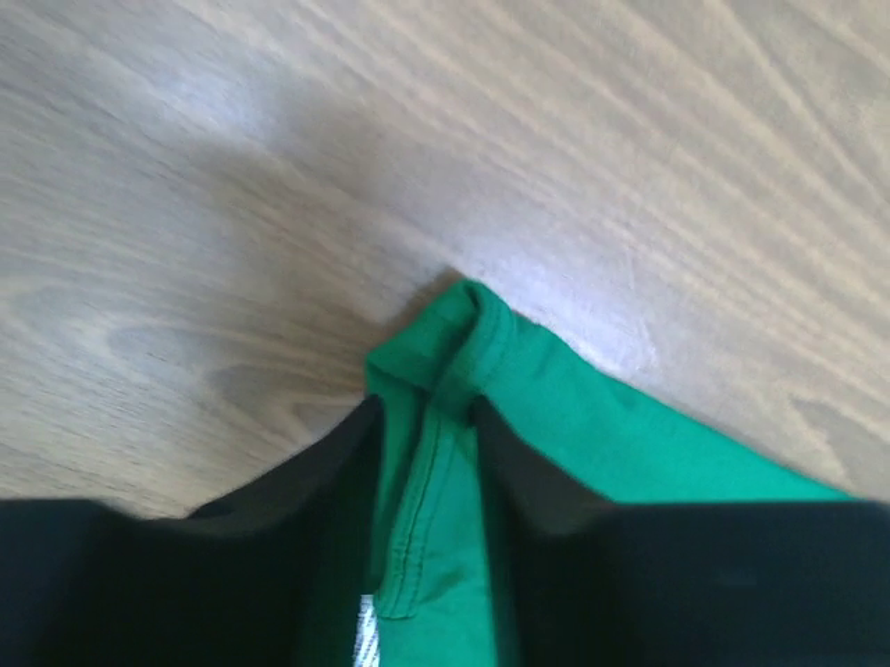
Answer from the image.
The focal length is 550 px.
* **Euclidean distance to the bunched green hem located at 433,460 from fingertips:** 2.5 cm.
